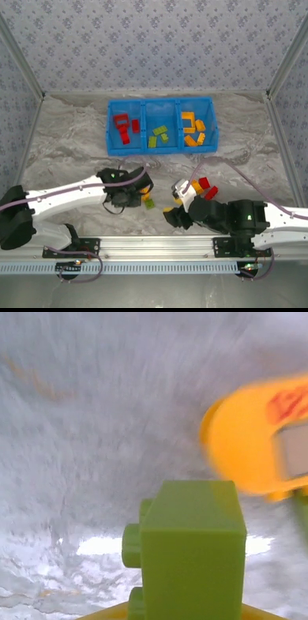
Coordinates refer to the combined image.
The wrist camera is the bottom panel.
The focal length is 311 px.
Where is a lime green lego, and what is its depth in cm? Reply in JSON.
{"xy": [191, 549], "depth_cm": 5.3}
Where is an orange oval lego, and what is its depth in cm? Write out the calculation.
Pixel: (294, 430)
Endpoints: (285, 379), (305, 491)
Size in pixels = sqrt((305 - 285)**2 + (491 - 379)**2) = 114 px
Actual size ~ 4.2 cm
Distance from the camera = focal length * actual size / size in pixels = 311 * 4.2 / 114 = 11.5 cm
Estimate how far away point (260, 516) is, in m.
0.15
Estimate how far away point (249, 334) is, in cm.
12.8
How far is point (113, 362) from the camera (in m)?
0.13
